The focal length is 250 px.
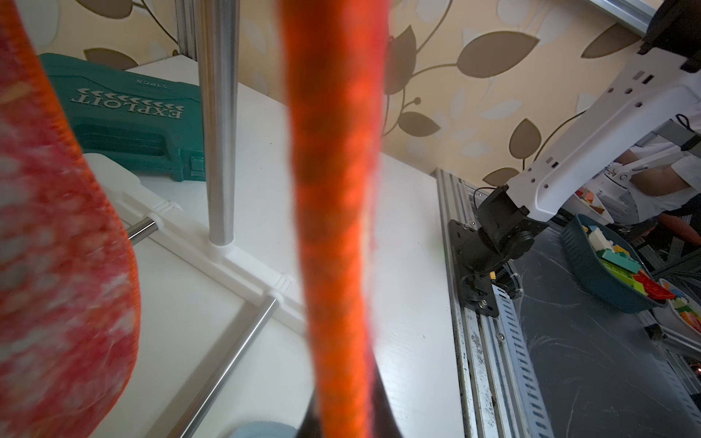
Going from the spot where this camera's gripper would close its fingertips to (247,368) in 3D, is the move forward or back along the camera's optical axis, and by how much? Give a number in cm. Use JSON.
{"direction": "forward", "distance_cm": 14.9}

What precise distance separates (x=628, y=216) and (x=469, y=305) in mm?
1205

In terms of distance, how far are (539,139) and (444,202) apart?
0.946 ft

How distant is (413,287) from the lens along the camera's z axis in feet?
1.281

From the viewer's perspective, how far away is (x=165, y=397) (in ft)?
0.691

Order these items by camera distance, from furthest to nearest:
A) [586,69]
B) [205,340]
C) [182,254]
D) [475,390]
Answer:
[586,69] > [475,390] > [182,254] > [205,340]

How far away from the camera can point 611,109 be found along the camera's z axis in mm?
274

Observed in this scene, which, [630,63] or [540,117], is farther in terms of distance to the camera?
[540,117]

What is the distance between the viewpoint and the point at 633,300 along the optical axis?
52.3 centimetres

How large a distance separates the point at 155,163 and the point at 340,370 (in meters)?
0.374

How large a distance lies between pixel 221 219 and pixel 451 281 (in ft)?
1.236

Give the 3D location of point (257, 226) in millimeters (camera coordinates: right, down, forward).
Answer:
(-134, 11, 356)

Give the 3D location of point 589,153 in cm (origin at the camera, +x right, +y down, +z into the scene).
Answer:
(28.5, -7.3, 29.1)

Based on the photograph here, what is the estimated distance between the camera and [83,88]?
327mm

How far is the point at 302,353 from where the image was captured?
0.271m

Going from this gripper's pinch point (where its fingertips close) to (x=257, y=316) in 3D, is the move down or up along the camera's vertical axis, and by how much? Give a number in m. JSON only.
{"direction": "down", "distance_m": 0.048}

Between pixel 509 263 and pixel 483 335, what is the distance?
202 mm

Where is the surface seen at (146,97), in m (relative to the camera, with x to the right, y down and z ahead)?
(-0.304, -0.169, 0.364)

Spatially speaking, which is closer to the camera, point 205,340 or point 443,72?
point 205,340

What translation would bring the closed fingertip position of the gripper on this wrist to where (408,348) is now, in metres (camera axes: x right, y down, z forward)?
(0.077, 0.110, 0.227)

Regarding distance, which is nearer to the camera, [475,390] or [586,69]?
[475,390]

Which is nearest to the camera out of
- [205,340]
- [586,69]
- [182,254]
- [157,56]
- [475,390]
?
[205,340]

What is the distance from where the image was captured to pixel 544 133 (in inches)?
23.74

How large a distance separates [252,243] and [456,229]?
1.326ft

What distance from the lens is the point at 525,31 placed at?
498 millimetres

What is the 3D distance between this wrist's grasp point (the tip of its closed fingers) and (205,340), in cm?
22.1

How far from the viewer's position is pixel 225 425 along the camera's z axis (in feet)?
0.700
